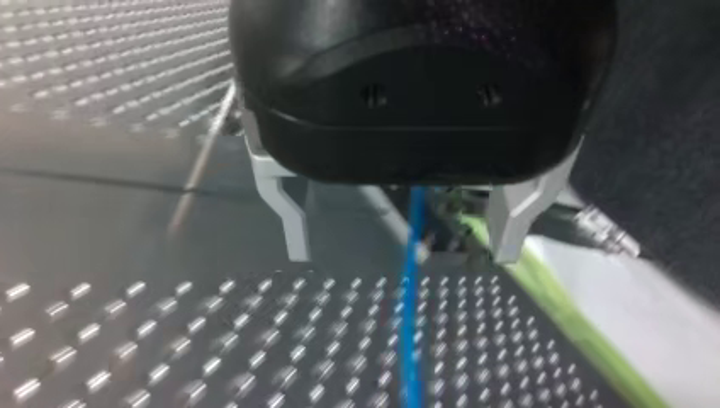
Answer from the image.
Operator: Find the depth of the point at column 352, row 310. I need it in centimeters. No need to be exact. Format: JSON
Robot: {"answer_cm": 27}
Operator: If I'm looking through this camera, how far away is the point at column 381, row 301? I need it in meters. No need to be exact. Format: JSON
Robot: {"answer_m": 0.29}
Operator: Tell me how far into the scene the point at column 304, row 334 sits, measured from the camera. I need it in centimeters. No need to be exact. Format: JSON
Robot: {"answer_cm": 24}
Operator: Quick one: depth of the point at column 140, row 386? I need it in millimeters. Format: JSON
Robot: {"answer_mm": 175}
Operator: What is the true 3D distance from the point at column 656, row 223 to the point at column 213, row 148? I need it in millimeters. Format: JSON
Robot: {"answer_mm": 560}
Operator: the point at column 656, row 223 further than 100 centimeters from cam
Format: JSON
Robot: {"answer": false}
